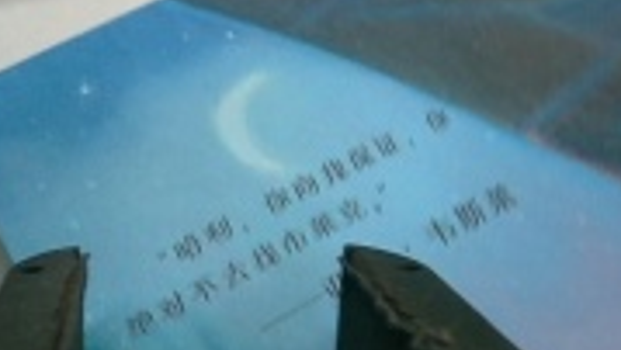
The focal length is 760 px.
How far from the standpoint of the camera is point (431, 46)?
0.475 feet

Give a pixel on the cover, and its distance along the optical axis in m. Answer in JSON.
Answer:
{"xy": [497, 98], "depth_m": 0.141}

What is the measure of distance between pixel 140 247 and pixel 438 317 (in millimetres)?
43

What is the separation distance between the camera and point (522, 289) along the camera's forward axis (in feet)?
0.388

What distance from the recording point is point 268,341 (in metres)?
0.100

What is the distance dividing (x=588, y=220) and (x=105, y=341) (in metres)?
0.080

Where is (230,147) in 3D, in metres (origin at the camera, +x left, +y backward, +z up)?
(0.013, -0.119, 0.004)

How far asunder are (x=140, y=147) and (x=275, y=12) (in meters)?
0.041

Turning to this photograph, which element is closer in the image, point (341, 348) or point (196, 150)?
point (341, 348)

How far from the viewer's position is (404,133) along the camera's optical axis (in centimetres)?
13.0

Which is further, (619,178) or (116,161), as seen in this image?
(619,178)

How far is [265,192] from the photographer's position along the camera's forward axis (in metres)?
0.115

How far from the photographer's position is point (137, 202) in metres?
0.108

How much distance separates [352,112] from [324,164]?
0.013 metres

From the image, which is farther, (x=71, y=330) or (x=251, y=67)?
(x=251, y=67)

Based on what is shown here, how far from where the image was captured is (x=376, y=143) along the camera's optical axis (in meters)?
0.127

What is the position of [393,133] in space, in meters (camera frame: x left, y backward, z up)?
(-0.013, -0.130, 0.006)

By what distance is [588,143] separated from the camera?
5.56 inches
